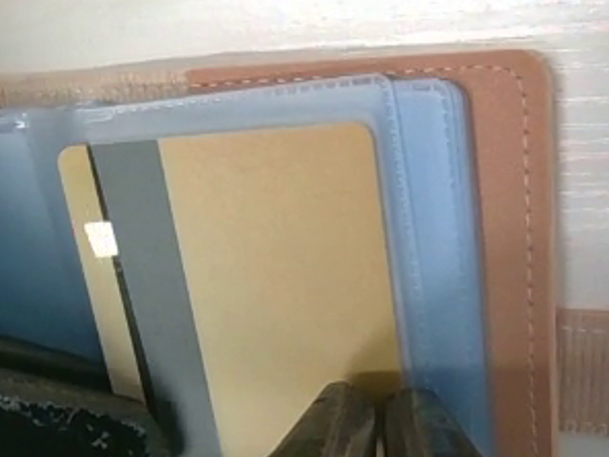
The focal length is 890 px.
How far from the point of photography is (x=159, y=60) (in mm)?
157

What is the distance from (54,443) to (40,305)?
1.39 inches

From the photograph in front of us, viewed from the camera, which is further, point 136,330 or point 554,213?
point 136,330

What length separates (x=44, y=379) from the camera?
0.525ft

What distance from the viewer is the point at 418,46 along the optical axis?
138 millimetres

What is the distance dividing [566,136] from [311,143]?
4.0 centimetres

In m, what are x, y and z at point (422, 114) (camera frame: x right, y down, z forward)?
(0.019, -0.017, 0.137)

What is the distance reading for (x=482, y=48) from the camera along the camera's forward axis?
0.134 m

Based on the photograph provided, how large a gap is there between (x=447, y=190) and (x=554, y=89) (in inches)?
0.87

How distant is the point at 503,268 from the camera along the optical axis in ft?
0.450

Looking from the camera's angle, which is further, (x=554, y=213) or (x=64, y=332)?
(x=64, y=332)

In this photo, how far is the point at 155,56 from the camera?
0.517 feet

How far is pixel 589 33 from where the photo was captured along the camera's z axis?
0.126m

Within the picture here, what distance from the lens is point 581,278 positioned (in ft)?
0.444

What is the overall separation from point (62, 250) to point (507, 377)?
86 millimetres

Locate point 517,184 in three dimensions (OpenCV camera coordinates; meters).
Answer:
(0.033, -0.007, 0.134)

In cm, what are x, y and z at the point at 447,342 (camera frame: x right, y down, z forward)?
(2.4, 1.9, 14.3)

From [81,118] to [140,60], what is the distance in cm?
1.5

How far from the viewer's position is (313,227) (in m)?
0.148
